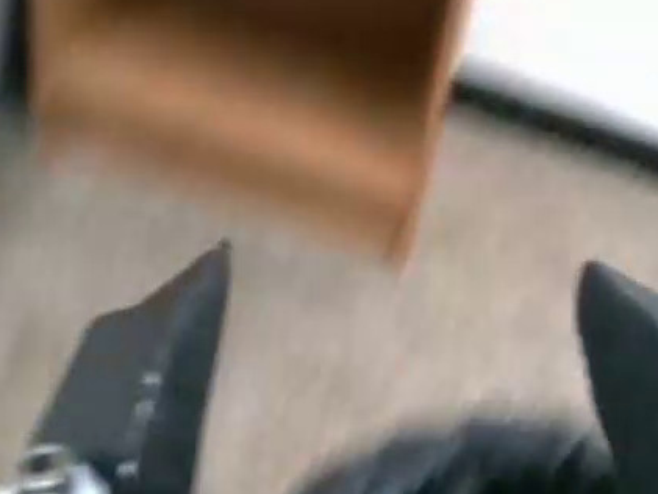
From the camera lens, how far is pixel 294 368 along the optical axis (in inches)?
25.51

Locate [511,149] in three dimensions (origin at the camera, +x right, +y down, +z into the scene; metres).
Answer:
(0.242, -0.095, 1.003)

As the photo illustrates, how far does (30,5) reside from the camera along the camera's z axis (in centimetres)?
74.1

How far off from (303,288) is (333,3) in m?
0.356

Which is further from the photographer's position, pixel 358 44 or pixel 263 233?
pixel 358 44

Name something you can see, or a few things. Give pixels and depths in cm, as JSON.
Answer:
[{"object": "wooden nightstand", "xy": [252, 19], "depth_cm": 92.6}]

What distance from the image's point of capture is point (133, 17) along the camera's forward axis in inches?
33.85

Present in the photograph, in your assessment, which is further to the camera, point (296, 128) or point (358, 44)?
point (358, 44)

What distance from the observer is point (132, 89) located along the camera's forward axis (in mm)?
763

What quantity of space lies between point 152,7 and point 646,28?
0.610 m

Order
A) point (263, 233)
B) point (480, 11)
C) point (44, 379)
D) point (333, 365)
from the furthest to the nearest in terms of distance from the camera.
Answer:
point (480, 11), point (263, 233), point (333, 365), point (44, 379)

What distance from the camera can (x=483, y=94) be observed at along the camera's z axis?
1.030m

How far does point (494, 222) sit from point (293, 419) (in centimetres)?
37.0

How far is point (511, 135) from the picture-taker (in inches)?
40.53

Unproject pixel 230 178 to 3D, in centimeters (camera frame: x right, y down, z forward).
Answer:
(-9.7, -5.0, 77.5)

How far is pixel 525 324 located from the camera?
764mm

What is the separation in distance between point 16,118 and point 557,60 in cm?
66.0

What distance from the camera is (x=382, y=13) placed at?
3.157 ft
